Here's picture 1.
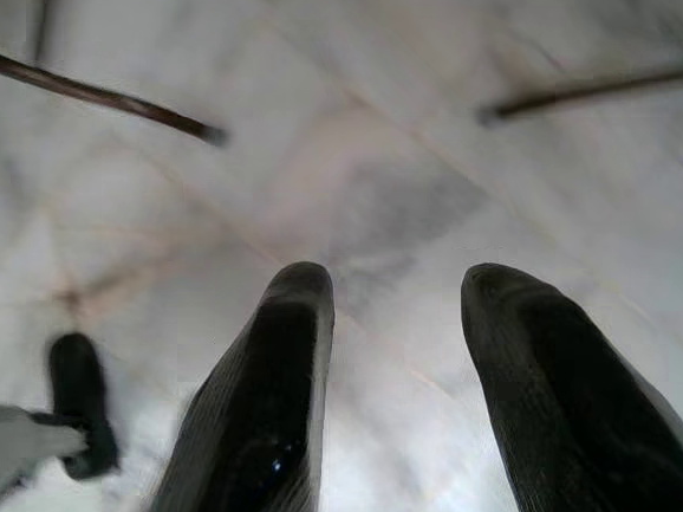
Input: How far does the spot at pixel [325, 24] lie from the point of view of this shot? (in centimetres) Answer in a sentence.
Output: Along the camera's viewing axis, the spot at pixel [325, 24] is 77.3 centimeters out.
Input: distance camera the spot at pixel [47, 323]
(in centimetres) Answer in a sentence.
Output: The spot at pixel [47, 323] has a depth from the camera of 65.2 centimeters.
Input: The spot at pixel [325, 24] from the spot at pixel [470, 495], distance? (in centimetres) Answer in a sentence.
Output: The straight-line distance between the spot at pixel [325, 24] and the spot at pixel [470, 495] is 73.8 centimeters.
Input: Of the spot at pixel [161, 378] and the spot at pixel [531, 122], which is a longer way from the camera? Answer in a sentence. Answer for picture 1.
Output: For the spot at pixel [161, 378] versus the spot at pixel [531, 122], the deeper object is the spot at pixel [531, 122].
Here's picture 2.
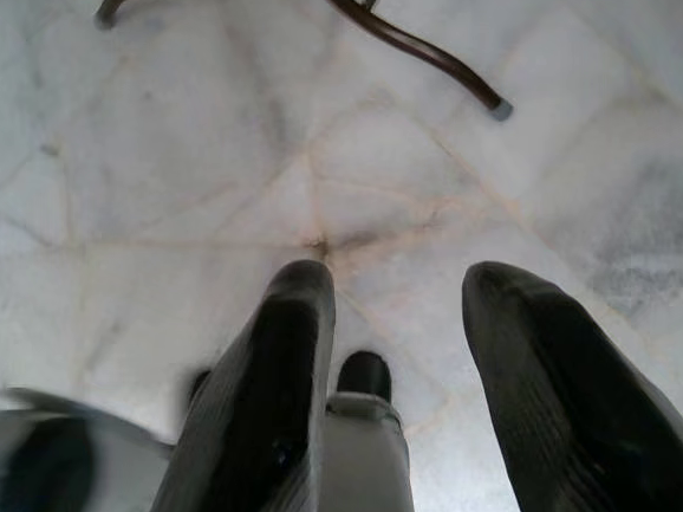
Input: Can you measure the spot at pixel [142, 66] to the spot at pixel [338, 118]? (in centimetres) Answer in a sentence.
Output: Going straight from the spot at pixel [142, 66] to the spot at pixel [338, 118] covers 34.9 centimeters.
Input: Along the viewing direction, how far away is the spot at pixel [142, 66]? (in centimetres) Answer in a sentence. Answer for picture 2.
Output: Seen from the camera, the spot at pixel [142, 66] lies at a depth of 76.0 centimeters.
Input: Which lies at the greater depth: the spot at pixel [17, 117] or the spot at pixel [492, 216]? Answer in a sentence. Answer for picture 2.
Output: Of the pair the spot at pixel [17, 117] and the spot at pixel [492, 216], the one farther out is the spot at pixel [17, 117].
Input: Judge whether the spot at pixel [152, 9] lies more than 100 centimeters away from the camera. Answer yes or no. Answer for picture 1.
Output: no
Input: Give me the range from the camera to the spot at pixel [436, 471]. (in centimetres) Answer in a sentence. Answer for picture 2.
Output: From the lens, the spot at pixel [436, 471] is about 62.8 centimeters away.
